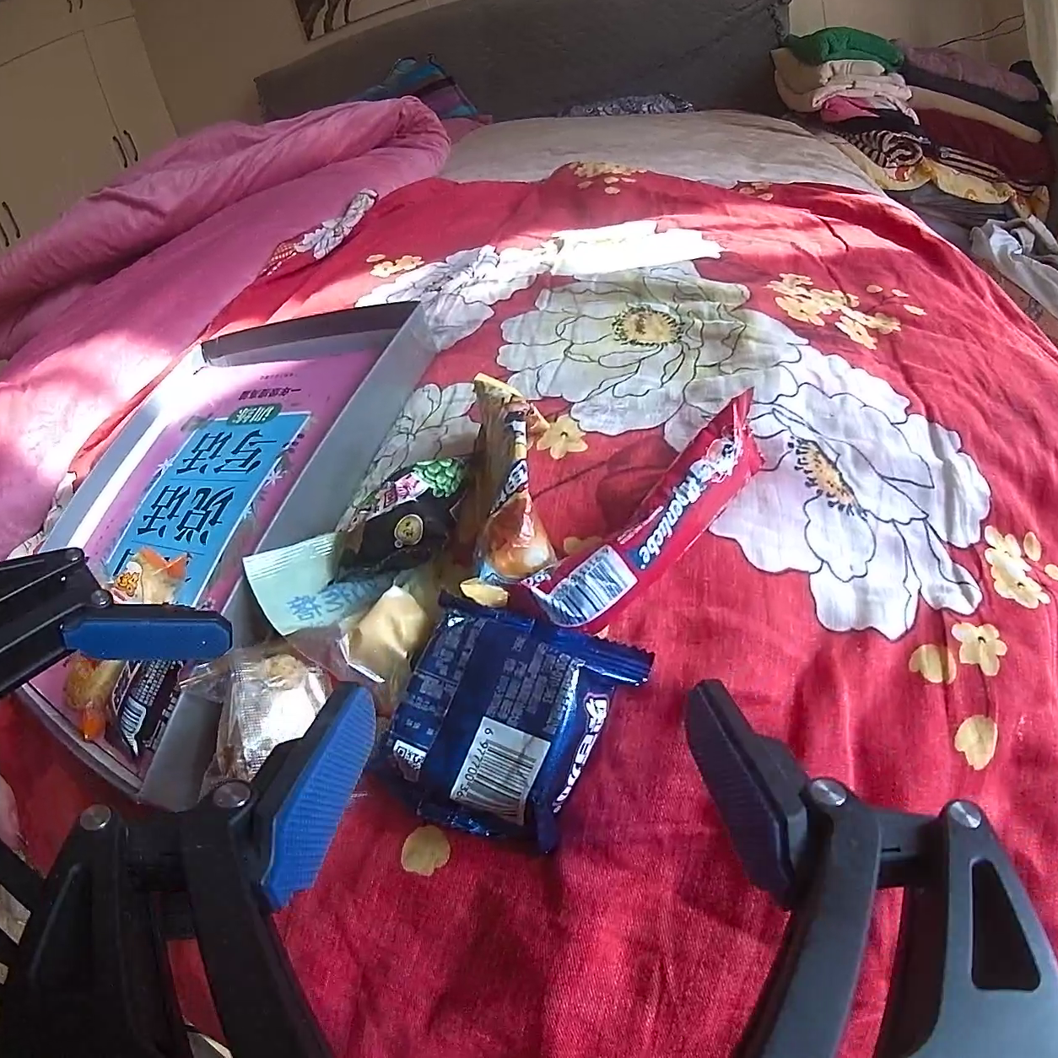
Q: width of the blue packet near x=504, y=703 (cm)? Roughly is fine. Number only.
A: 6
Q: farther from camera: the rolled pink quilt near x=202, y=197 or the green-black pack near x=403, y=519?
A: rolled pink quilt
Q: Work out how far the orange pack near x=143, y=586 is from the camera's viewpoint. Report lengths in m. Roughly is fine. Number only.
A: 0.19
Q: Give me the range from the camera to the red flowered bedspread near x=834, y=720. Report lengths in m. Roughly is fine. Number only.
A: 0.13
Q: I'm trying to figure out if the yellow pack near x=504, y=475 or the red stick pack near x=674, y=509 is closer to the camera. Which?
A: red stick pack
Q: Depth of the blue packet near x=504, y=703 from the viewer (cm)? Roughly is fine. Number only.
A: 14
